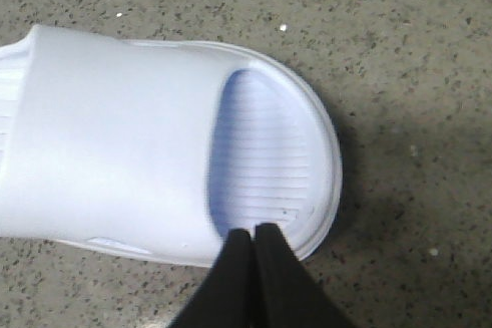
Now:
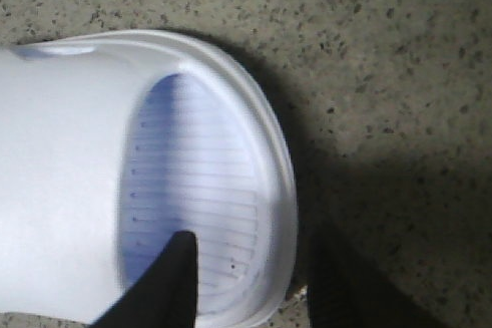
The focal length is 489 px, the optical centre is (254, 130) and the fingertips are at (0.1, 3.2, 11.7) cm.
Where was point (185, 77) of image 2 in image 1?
[248, 75]
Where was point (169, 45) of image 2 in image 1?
[238, 51]
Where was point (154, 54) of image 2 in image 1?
[229, 54]
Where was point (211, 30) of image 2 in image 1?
[259, 50]
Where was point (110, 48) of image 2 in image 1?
[192, 46]
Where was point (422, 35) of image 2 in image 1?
[419, 67]
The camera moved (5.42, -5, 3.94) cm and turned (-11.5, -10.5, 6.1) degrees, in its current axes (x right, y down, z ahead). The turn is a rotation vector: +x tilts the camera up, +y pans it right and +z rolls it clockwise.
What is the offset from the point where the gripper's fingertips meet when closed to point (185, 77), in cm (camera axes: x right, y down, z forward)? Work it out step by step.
Same point in image 1: (248, 75)
Lens distortion: small
With the camera's turn undone = (248, 75) rotated by (11.5, 10.5, -6.1) degrees = (329, -34)
Shift in x = 329 − 185 = 144 px
Pixels from centre = 329 − 254 = 75 px
Depth = (focal length × move right − pixels from centre × move ahead) / shift = (489 × 5.42 − 75 × 3.94) / 144 = (2650.38 − 295.5) / 144 = 2354.88 / 144 = 16.4 cm
Right of the camera = (x − centre x) × depth / focal length = (185 − 254) × 16.4 / 489 = -2.3 cm
Down from the camera = (y − centre y) × depth / focal length = (77 − 130) × 16.4 / 489 = -1.8 cm
From the fingertips = (right, down, depth) − fingertips = (-2.3, -1.8, 16.4) − (0.1, 3.2, 11.7) = (-2.4, -5.0, 4.7) cm
If I closed now, would that point be between the fingertips? no
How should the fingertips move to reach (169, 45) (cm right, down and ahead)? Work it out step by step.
Same point in image 1: (238, 51)
Lens distortion: small
With the camera's turn undone = (238, 51) rotated by (11.5, 10.5, -6.1) degrees = (316, -59)
Shift in x = 316 − 169 = 147 px
Pixels from centre = 316 − 254 = 62 px
Depth = (focal length × move right − pixels from centre × move ahead) / shift = (489 × 5.42 − 62 × 3.94) / 147 = (2650.38 − 244.28) / 147 = 2406.1 / 147 = 16.4 cm
Right of the camera = (x − centre x) × depth / focal length = (169 − 254) × 16.4 / 489 = -2.9 cm
Down from the camera = (y − centre y) × depth / focal length = (45 − 130) × 16.4 / 489 = -2.9 cm
From the fingertips = (right, down, depth) − fingertips = (-2.9, -2.9, 16.4) − (0.1, 3.2, 11.7) = (-3.0, -6.1, 4.7) cm
If I closed now, would that point be between the fingertips? no
